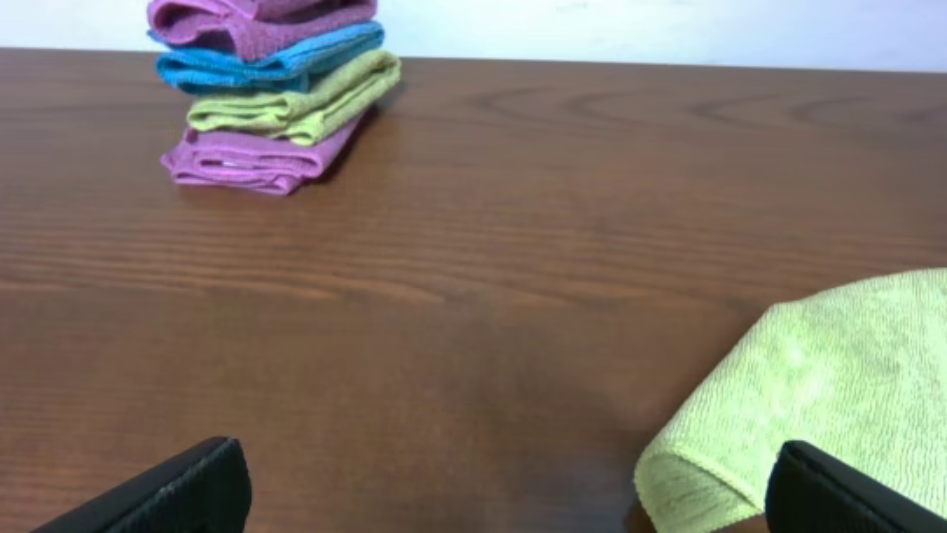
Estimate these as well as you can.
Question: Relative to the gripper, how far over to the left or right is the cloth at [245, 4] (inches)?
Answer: 7 inches to the left

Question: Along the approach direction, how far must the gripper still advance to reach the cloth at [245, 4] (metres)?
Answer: 0.33 metres

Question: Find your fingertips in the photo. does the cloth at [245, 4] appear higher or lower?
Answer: higher

